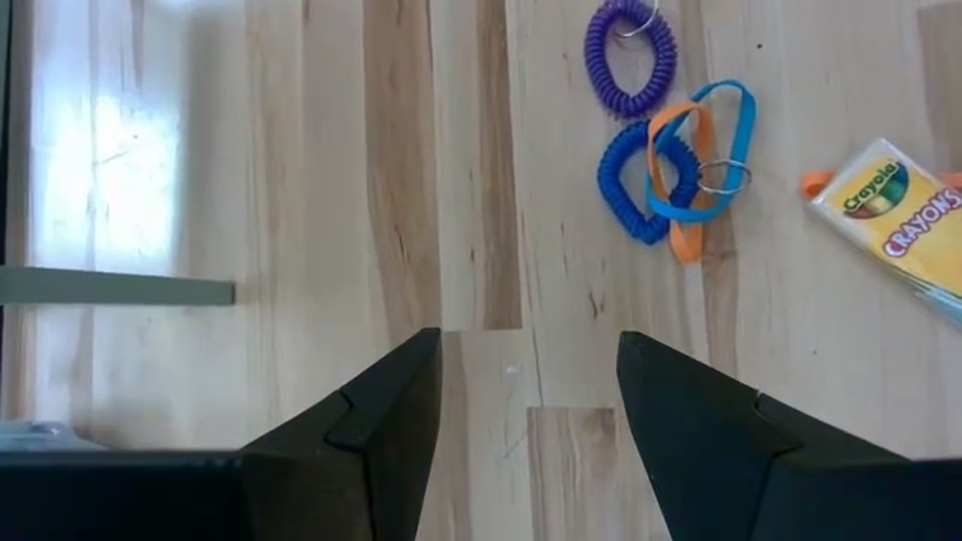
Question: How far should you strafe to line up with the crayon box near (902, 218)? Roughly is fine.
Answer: right by 6 inches

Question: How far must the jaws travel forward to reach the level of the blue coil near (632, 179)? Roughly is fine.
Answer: 6 inches

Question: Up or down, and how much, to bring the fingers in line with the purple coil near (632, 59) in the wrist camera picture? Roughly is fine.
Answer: up by 3 inches

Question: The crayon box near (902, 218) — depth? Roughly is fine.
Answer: 8 inches

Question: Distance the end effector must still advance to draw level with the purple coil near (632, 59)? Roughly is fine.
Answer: 7 inches

